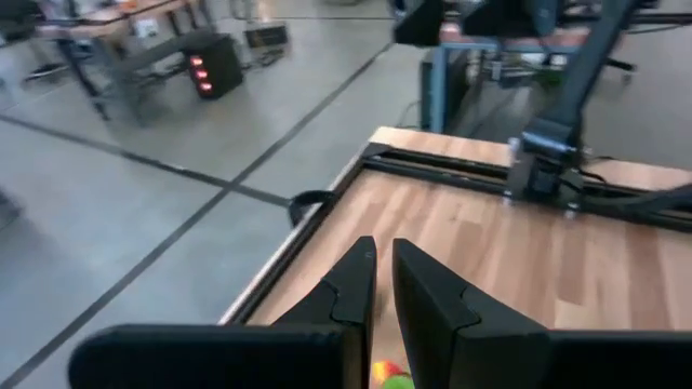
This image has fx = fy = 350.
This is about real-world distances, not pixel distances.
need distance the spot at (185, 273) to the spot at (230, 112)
I'd say 1.84 meters.
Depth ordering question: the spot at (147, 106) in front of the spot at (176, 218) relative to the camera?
No
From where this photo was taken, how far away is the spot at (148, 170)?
The depth is 2.60 meters.
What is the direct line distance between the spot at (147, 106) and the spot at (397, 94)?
Estimated: 2.50 meters.
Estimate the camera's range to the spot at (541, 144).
I'd say 0.58 meters.
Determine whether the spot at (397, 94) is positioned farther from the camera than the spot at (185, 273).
Yes
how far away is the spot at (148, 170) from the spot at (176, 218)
It comes to 0.73 meters.
